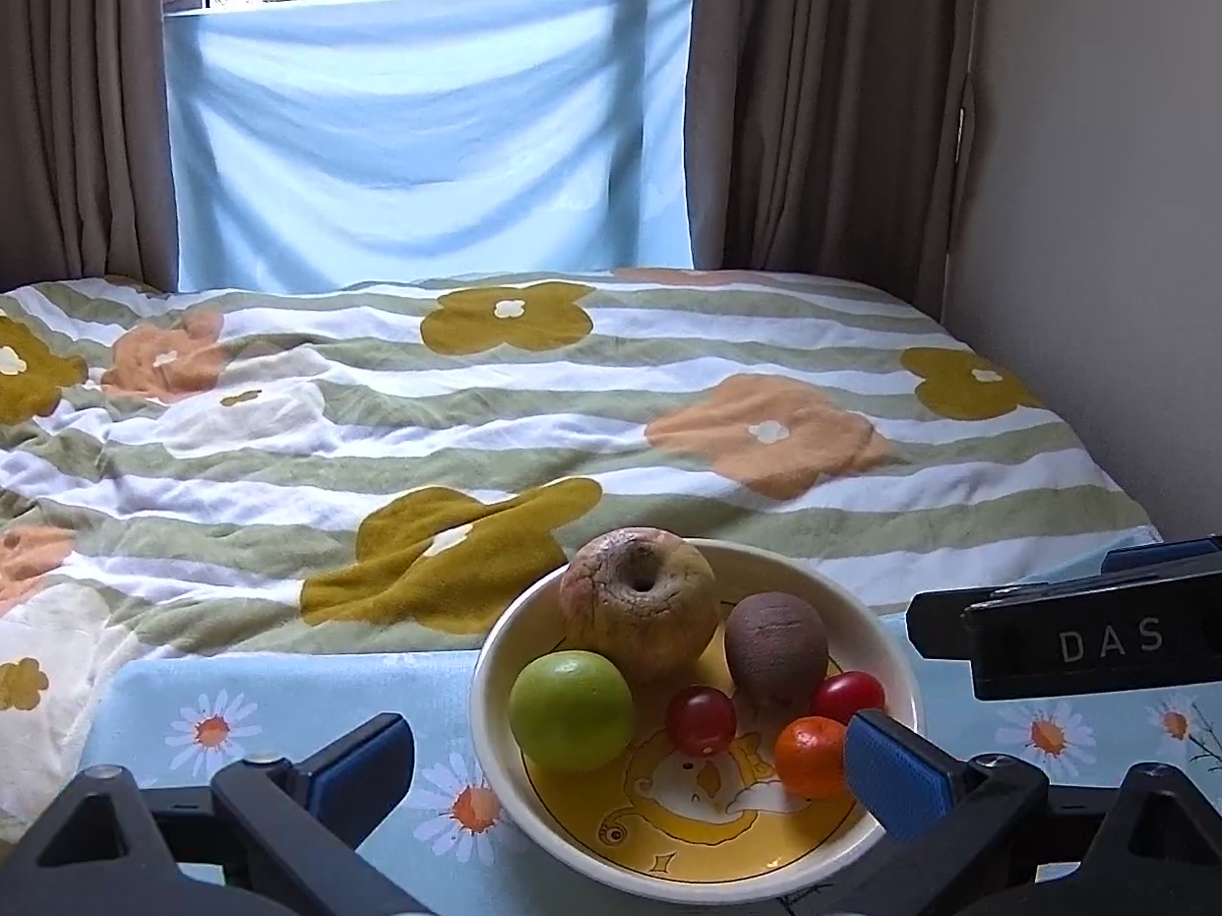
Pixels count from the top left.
To get the green fruit at x=571, y=705 sliding toward the orange fruit at x=806, y=755, which side of it do I hit, right or left, camera view?
A) right
B) left
Answer: B)
Which side of the photo, bottom or top, should a crop start from so that the wrinkled brown apple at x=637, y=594 disappears before the orange fruit at x=806, y=755?
A) top
B) bottom
Answer: A)
If you swept your eyes up from the bottom edge of the picture, which of the orange fruit at x=806, y=755 or the wrinkled brown apple would you come to first?
A) the orange fruit
B) the wrinkled brown apple
Answer: A)
